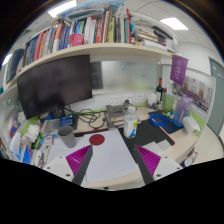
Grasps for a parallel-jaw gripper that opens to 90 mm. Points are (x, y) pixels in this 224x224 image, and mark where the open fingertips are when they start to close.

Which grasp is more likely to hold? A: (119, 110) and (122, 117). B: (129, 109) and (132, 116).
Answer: B

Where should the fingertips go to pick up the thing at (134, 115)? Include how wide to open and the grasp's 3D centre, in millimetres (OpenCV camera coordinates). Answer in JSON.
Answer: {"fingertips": [[123, 111], [139, 113]], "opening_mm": 75, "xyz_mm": [87, 3, 398]}

